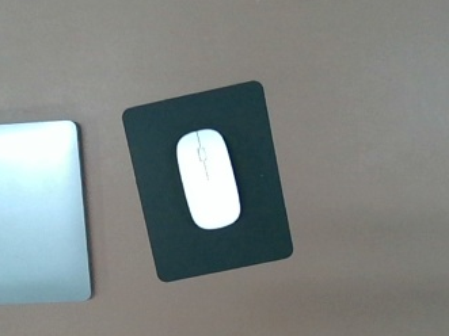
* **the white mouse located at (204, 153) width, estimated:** 57 mm
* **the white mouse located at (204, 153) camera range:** 591 mm
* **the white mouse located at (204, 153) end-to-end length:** 111 mm
